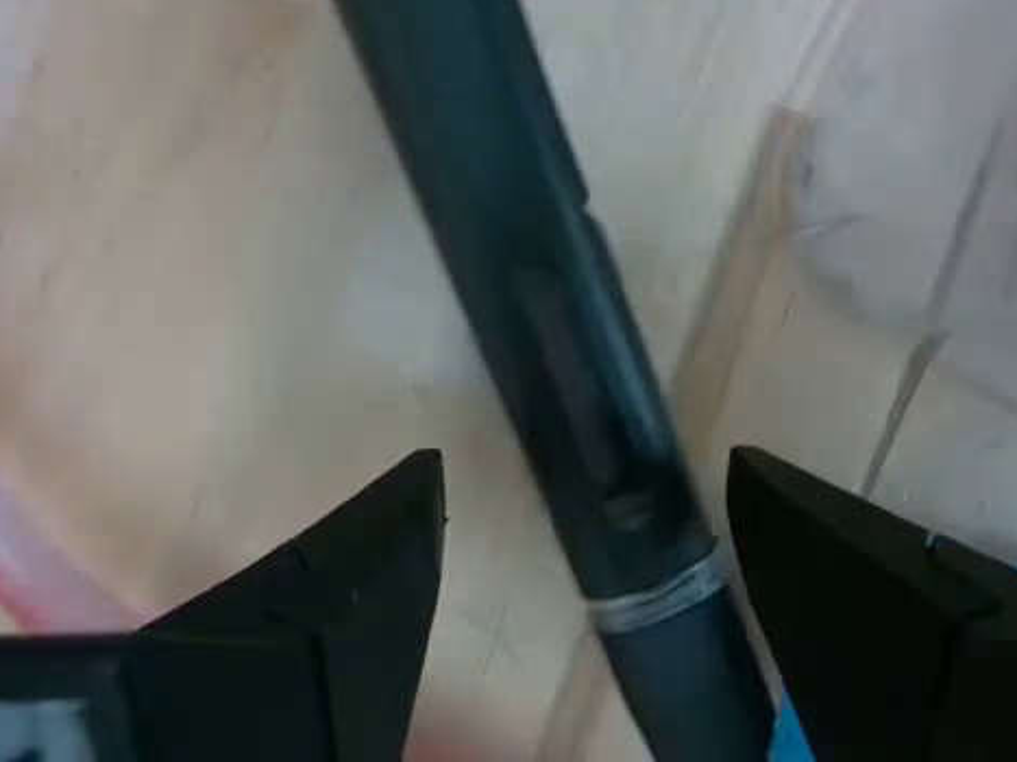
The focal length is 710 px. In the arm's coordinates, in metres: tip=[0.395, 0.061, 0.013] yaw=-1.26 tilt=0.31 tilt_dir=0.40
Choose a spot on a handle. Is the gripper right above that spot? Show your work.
Handle: at (538, 392)
Going straight down, the gripper lands at: (596, 468)
Offset right in the image ~ -0.010 m
Offset up in the image ~ 0.014 m
Image right, in the arm's axes = (cos(yaw), sin(yaw)) = (cos(-1.26), sin(-1.26)) = (0.306, -0.952)
Image up, in the arm's axes = (-sin(yaw), cos(yaw)) = (0.952, 0.306)
Move = offset right * image right + offset up * image up = -0.010 * (0.306, -0.952) + 0.014 * (0.952, 0.306) = (0.010, 0.014) m
Target = tip + move = (0.395, 0.061) + (0.010, 0.014) = (0.405, 0.075) m
Distance to move = sqrt(0.010**2 + 0.014**2) = 0.017 m
Lined up (within 0.02 m)? 0.017 < 0.02, so yes
